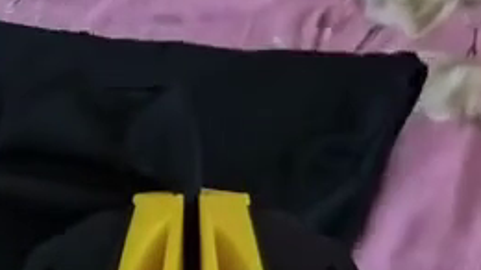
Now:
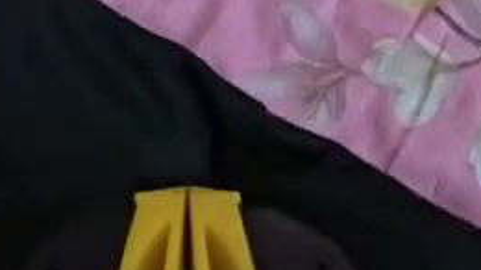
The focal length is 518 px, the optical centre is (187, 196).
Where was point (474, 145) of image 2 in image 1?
out of view
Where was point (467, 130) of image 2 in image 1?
out of view
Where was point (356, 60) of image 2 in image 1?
out of view
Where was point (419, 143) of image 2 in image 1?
out of view
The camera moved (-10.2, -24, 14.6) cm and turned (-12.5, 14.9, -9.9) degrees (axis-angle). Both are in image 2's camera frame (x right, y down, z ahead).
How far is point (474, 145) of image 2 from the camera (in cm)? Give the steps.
Same point in image 1: out of view, so can't triangulate
Estimated depth ~ 20.4 cm
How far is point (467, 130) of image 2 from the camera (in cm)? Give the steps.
Same point in image 1: out of view, so can't triangulate
Estimated depth ~ 20.7 cm
